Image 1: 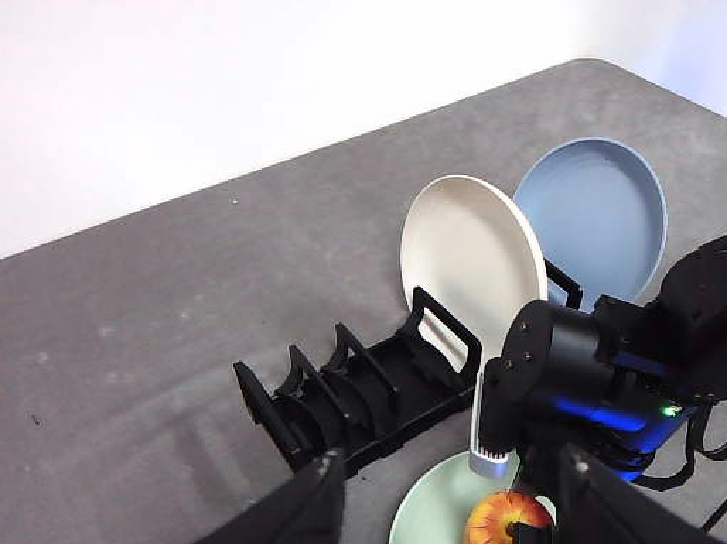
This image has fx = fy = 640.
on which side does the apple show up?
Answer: right
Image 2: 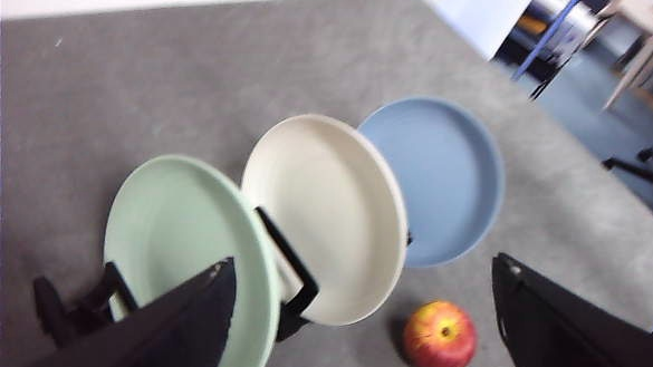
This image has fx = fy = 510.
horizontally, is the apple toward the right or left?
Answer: right
